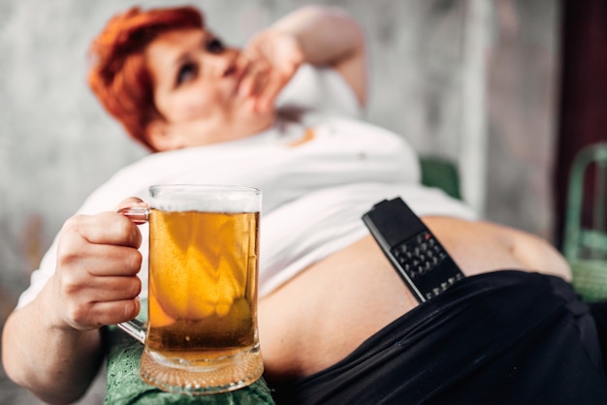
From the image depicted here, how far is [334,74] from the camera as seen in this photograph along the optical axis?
1386 mm

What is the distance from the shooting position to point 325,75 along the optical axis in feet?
4.49

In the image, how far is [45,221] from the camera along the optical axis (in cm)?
162

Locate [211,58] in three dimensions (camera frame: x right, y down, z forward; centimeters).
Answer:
(-21, -34, 109)

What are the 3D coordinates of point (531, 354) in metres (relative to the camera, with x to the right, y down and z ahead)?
(0.31, 0.21, 0.64)

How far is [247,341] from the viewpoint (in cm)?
48

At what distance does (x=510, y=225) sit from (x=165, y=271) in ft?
7.43

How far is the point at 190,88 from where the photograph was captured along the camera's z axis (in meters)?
1.06

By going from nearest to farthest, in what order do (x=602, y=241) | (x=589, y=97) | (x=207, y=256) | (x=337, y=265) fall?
(x=207, y=256) → (x=337, y=265) → (x=602, y=241) → (x=589, y=97)

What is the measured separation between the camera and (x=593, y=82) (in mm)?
2521

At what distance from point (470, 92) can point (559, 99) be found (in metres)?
0.64

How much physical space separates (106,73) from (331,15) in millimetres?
664

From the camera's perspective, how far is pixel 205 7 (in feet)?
5.95

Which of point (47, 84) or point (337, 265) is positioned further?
point (47, 84)

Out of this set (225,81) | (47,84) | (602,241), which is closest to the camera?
(225,81)

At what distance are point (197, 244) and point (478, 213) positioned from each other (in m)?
2.11

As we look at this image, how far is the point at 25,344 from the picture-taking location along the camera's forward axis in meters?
0.63

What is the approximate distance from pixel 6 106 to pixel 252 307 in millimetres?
1482

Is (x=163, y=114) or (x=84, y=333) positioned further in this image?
(x=163, y=114)

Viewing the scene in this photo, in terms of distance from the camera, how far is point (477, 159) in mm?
2270

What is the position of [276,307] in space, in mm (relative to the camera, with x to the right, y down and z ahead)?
(-41, 160, 707)

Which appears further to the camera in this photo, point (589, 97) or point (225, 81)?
point (589, 97)

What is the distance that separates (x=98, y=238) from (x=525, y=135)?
7.61 ft
